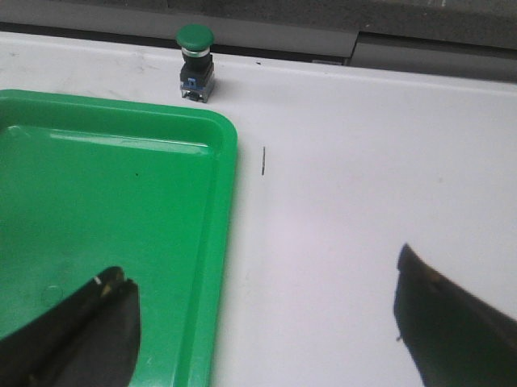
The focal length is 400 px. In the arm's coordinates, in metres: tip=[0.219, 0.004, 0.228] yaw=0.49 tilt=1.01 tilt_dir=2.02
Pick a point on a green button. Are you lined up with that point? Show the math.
Green button: at (195, 36)
Going straight down, the gripper lands: below the picture
Error right in the picture ≈ -0.058 m
Error up in the picture ≈ 0.321 m
Picture right, in the arm's axes = (cos(yaw), sin(yaw)) = (cos(0.49), sin(0.49)) = (0.882, 0.471)
Picture up, in the arm's axes = (-sin(yaw), cos(yaw)) = (-0.471, 0.882)
Move = error right * picture right + error up * picture up = -0.058 * (0.882, 0.471) + 0.321 * (-0.471, 0.882) = (-0.202, 0.256) m
Target = tip + move = (0.219, 0.004) + (-0.202, 0.256) = (0.017, 0.260) m
Length of the move = sqrt((-0.202)^2 + 0.256^2) = 0.326 m
Lined up (within 0.02 m)? 0.326 >= 0.02, so no
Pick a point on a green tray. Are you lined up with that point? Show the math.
Green tray: at (110, 183)
Going straight down, the gripper lands: below the picture
Error right in the picture ≈ -0.133 m
Error up in the picture ≈ 0.186 m
Picture right, in the arm's axes = (cos(yaw), sin(yaw)) = (cos(0.49), sin(0.49)) = (0.882, 0.471)
Picture up, in the arm's axes = (-sin(yaw), cos(yaw)) = (-0.471, 0.882)
Move = error right * picture right + error up * picture up = -0.133 * (0.882, 0.471) + 0.186 * (-0.471, 0.882) = (-0.205, 0.101) m
Target = tip + move = (0.219, 0.004) + (-0.205, 0.101) = (0.014, 0.105) m
Length of the move = sqrt((-0.205)^2 + 0.101^2) = 0.229 m
Lined up (within 0.02 m)? 0.229 >= 0.02, so no
